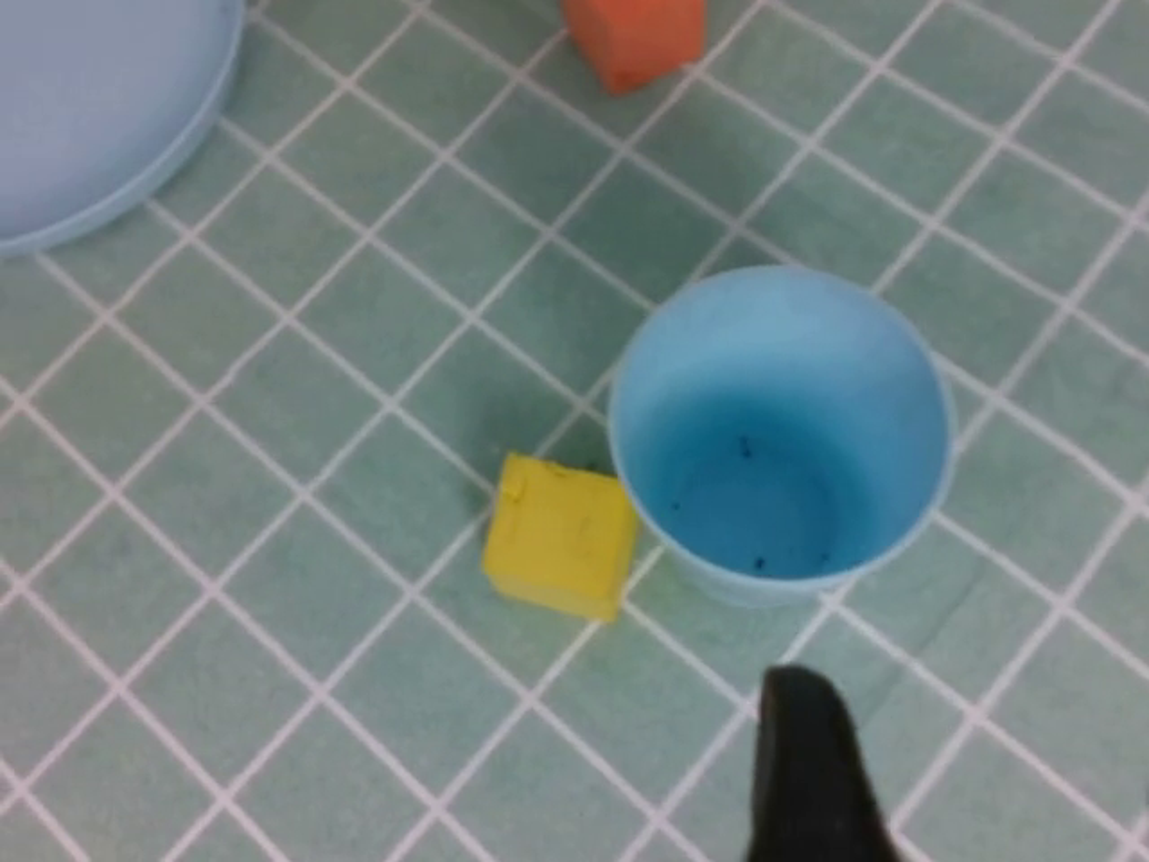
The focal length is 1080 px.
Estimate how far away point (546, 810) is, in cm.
32.4
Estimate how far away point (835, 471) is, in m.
0.341
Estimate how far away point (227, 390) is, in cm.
38.4
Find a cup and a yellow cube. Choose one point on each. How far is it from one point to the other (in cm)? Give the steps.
Cup: at (776, 433), depth ≈ 35.0 cm
Yellow cube: at (561, 536), depth ≈ 32.2 cm
Difference in the image plane ≈ 7.6 cm
Depth difference = 35.0 - 32.2 = 2.8 cm
Total distance = sqrt(difference in the image plane^2 + depth difference^2) = sqrt(7.6^2 + 2.8^2) = 8.1 cm
